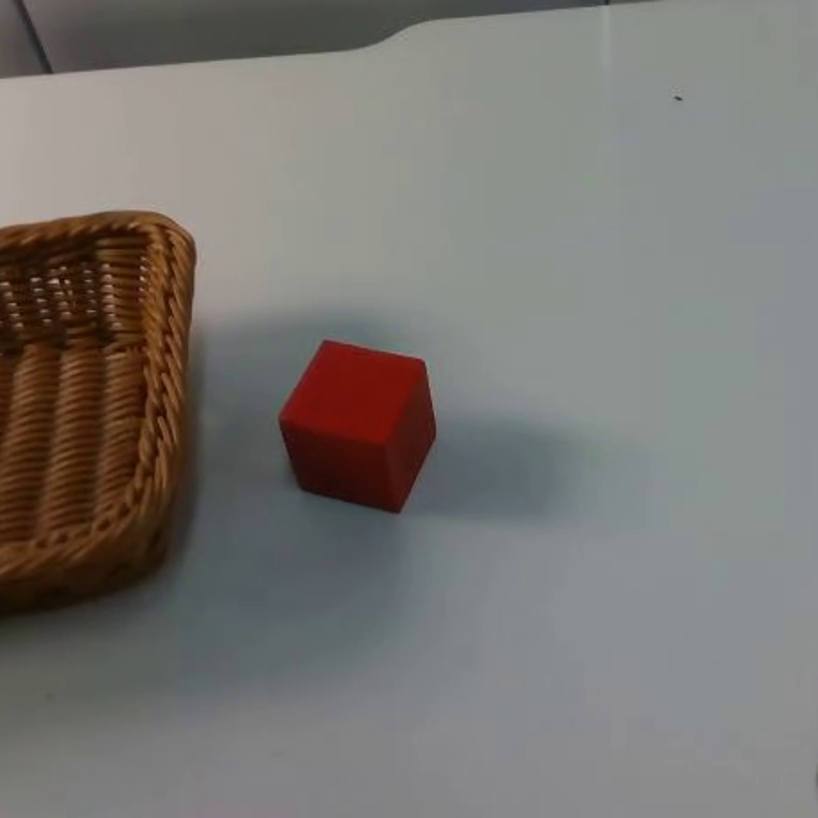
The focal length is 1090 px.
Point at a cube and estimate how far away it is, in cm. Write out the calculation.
Pixel: (357, 424)
Edge pixels: (339, 500), (376, 350)
Apparent size = sqrt((376 - 339)^2 + (500 - 350)^2) = 154 px
True size: about 6.9 cm
Distance from the camera = focal length * true size / apparent size = 1090 * 6.9 / 154 = 48.8 cm
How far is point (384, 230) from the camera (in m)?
0.617
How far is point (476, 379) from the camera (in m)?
0.537
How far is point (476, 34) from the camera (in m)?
0.747
